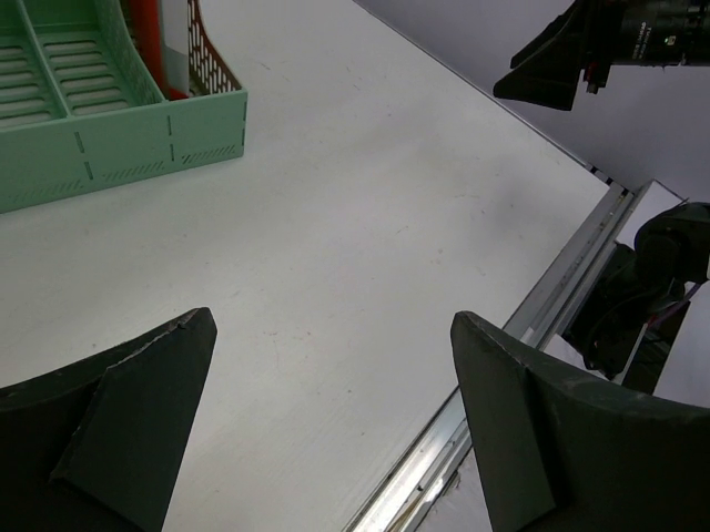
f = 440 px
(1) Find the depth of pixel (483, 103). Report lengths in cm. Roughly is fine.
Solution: Somewhere near 70 centimeters.
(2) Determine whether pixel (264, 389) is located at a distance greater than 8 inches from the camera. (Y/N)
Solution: Y
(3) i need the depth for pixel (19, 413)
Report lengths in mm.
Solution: It's roughly 64 millimeters from the lens.
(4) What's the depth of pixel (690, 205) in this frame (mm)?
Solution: Depth: 435 millimeters.
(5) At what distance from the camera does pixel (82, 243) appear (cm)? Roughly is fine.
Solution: Roughly 40 centimeters from the viewpoint.
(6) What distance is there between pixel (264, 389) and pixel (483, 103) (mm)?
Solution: Approximately 574 millimeters.
